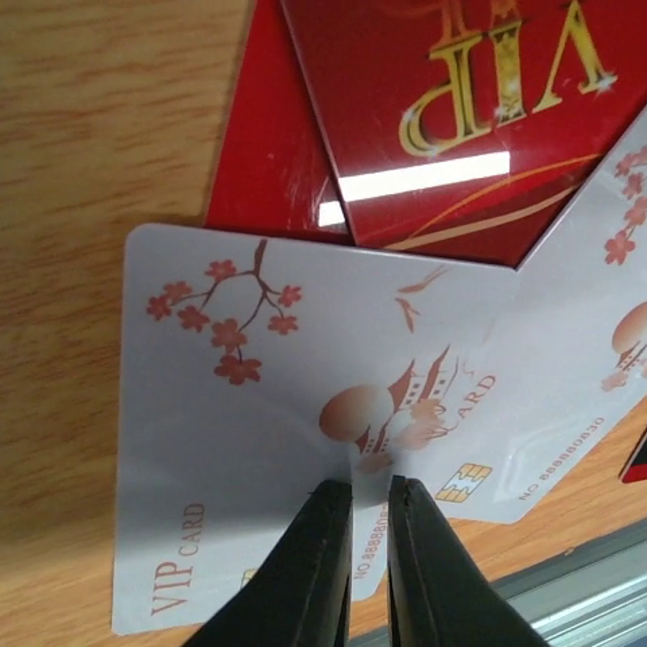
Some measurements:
<question>From where the fingers are now, what move reaches the red VIP card seen at (468, 113)? Give all three directions.
[a] right: 1.1 centimeters / up: 6.7 centimeters / back: 0.4 centimeters
[b] right: 1.1 centimeters / down: 6.7 centimeters / back: 0.4 centimeters</question>
<answer>a</answer>
